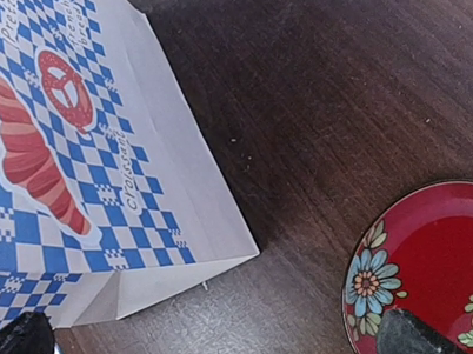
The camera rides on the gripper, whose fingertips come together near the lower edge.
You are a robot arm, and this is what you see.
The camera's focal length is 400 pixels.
in-hand camera vertical offset from the gripper axis to the blue-checked paper bag near (18, 148) (cm): up by 2.3
lateral gap from the jaws to the blue-checked paper bag near (18, 148) (cm): left by 7.5
distance from camera to the blue-checked paper bag near (18, 148) (cm): 14.1
forward distance from the gripper tips along the gripper's axis to the red flowered plate near (457, 255) (cm): 11.9
side shift to align with the red flowered plate near (457, 255) (cm): right by 17.5
